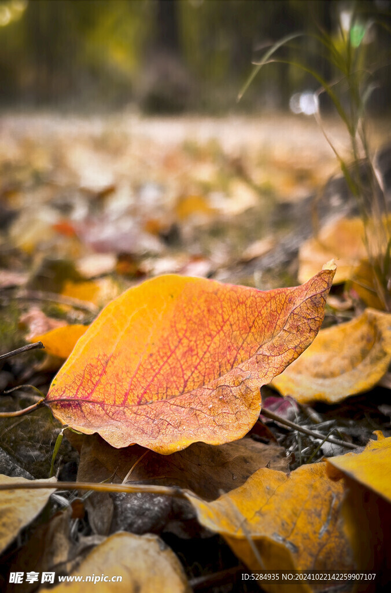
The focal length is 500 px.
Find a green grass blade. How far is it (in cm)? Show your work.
Position in the image: (266, 61)
Edges: (236, 100), (292, 33)
Apparent size = √((292 − 236)² + (100 − 33)²) = 87 px
Real size ≈ 3.1 cm
Depth = focal length × real size ÷ apparent size = 500 × 3.1 ÷ 87 = 17.8 cm
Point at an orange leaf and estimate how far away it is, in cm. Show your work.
Position in the image: (183, 359)
Edges: (52, 412), (323, 307)
Apparent size = √((323 − 52)² + (412 − 307)²) = 291 px
Real size ≈ 8.2 cm
Depth = focal length × real size ÷ apparent size = 500 × 8.2 ÷ 291 = 14.1 cm
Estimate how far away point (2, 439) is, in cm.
15.7
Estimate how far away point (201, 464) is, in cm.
14.1
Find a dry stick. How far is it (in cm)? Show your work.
Position in the image: (307, 430)
Edges: (261, 413), (357, 448)
Apparent size = √((357 − 261)² + (448 − 413)²) = 102 px
Real size ≈ 3.1 cm
Depth = focal length × real size ÷ apparent size = 500 × 3.1 ÷ 102 = 15.2 cm
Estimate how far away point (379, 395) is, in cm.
18.4
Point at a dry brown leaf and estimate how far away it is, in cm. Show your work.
Position in the image: (180, 465)
Edges: (80, 463), (287, 465)
Apparent size = √((287 − 80)² + (465 − 463)²) = 207 px
Real size ≈ 5.8 cm
Depth = focal length × real size ÷ apparent size = 500 × 5.8 ÷ 207 = 14.0 cm
